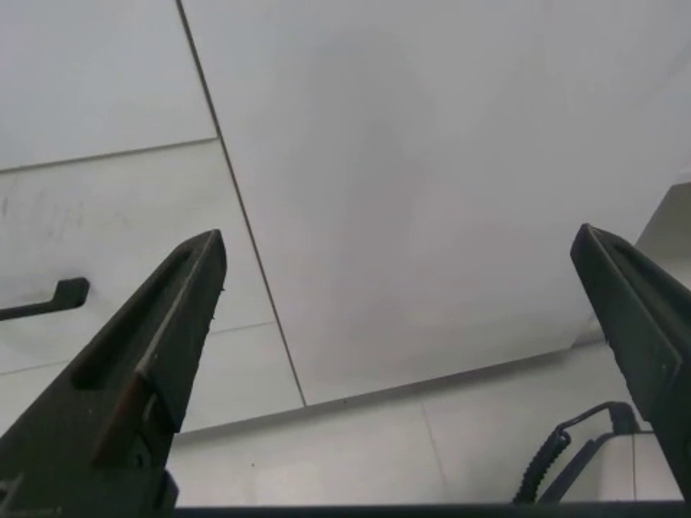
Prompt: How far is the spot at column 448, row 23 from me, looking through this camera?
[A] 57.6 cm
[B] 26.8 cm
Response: B

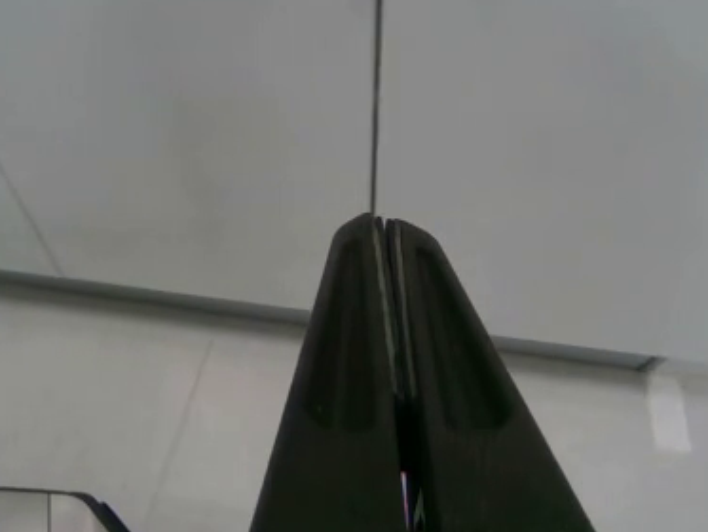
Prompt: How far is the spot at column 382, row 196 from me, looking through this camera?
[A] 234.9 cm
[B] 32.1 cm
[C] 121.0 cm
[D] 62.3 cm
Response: D

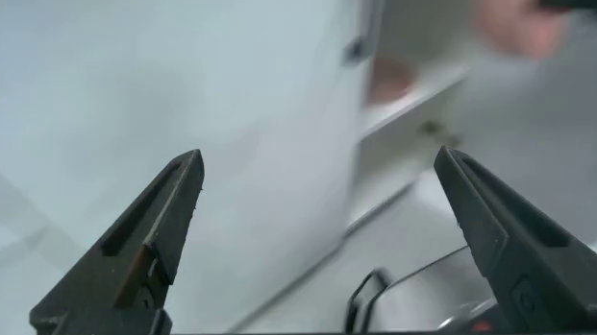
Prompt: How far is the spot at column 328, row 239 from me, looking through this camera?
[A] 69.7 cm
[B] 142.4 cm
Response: A

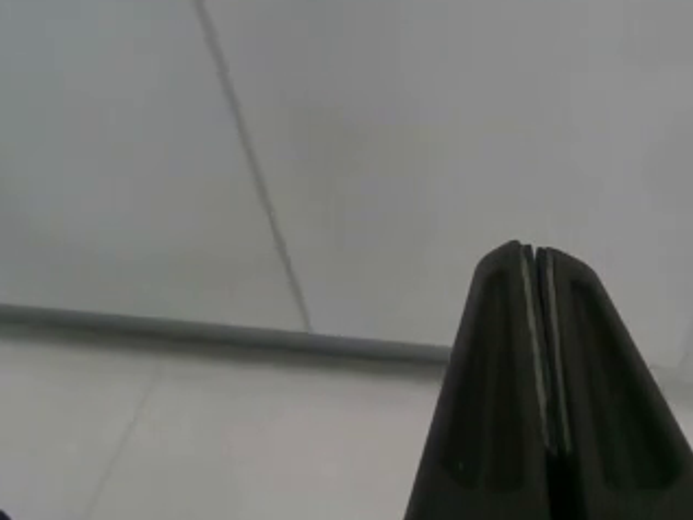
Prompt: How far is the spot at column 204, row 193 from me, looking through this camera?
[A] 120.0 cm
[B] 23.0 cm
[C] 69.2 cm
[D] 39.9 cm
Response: C

